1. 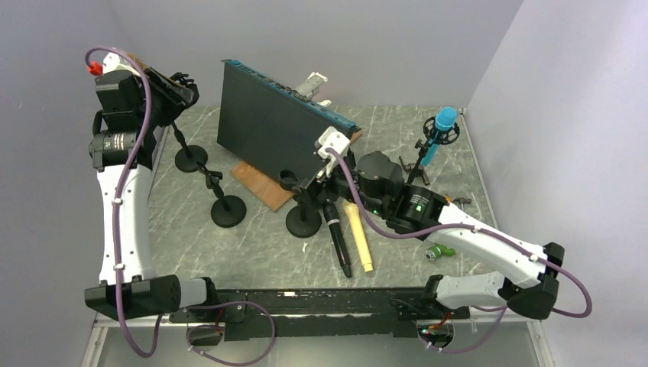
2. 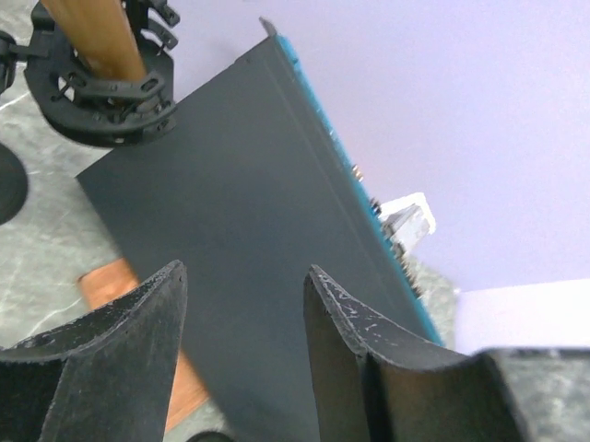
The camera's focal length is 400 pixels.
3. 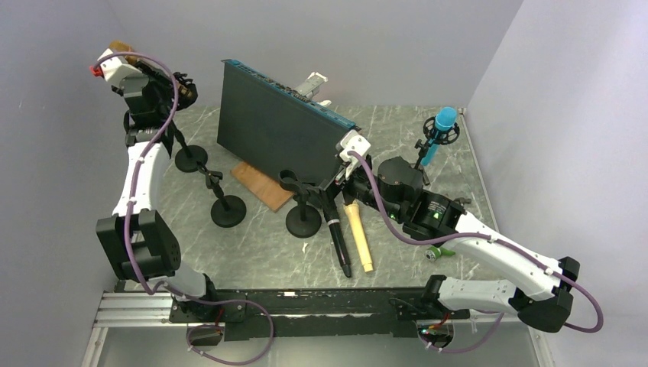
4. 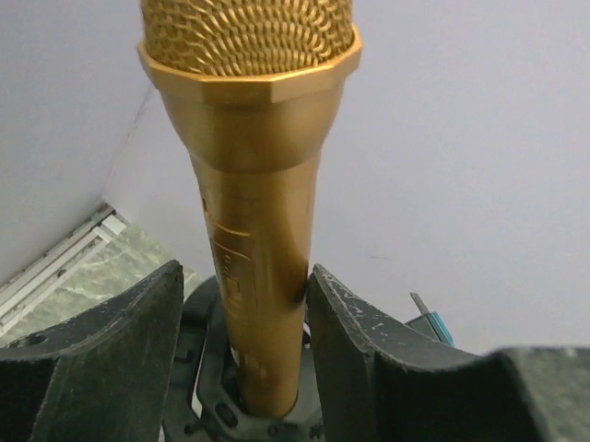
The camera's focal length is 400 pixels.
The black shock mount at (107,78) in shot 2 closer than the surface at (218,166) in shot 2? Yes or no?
Yes
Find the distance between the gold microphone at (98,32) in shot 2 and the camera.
18.5 centimeters
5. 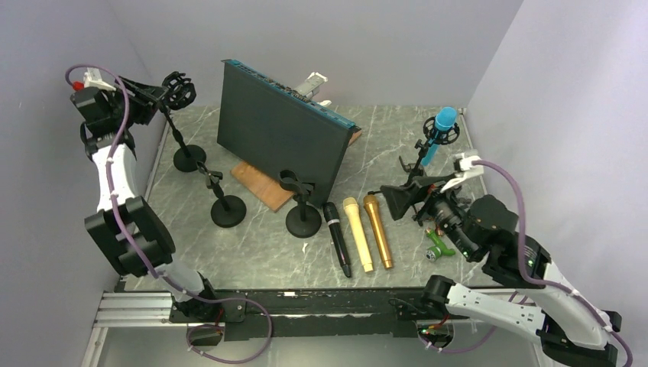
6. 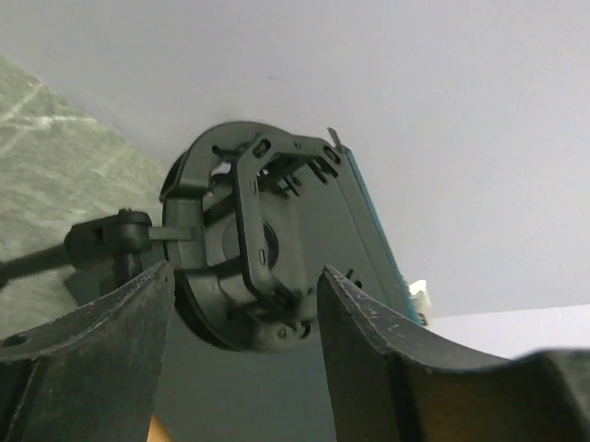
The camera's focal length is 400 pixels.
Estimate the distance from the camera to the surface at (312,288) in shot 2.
12.1 centimeters
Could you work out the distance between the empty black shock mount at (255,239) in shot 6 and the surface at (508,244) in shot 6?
69.4 centimeters
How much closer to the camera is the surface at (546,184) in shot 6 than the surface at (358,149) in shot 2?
8.9 centimeters
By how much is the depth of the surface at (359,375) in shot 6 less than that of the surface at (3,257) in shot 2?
32.7 centimeters
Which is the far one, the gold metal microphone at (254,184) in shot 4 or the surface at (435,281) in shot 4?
The surface at (435,281) in shot 4
